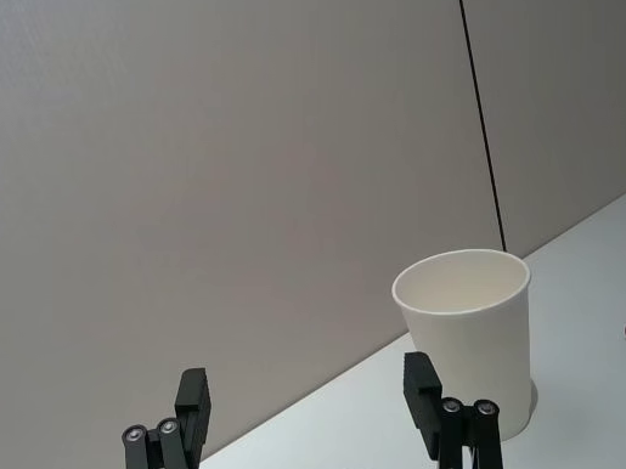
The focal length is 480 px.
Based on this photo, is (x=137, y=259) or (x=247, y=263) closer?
(x=137, y=259)

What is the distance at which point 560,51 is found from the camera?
526mm

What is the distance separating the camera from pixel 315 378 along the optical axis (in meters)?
0.427

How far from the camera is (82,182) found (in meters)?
0.307

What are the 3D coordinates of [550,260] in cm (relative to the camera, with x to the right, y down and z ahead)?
(25.4, 2.8, 52.8)

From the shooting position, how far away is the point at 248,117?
358 millimetres

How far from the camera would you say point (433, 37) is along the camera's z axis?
434mm

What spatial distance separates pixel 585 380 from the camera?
14.23 inches

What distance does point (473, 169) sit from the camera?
1.601ft

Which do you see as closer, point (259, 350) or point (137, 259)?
point (137, 259)

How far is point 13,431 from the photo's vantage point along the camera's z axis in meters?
0.309

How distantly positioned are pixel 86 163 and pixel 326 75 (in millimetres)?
196

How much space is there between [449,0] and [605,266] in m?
0.303

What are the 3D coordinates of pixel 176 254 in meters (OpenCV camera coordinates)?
(-0.100, 0.015, 0.347)

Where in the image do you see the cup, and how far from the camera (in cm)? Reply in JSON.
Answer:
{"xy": [467, 335], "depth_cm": 28.8}

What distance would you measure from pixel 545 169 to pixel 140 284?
0.449 metres

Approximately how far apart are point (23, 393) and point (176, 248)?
0.137 m

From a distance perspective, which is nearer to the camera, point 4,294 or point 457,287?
point 4,294
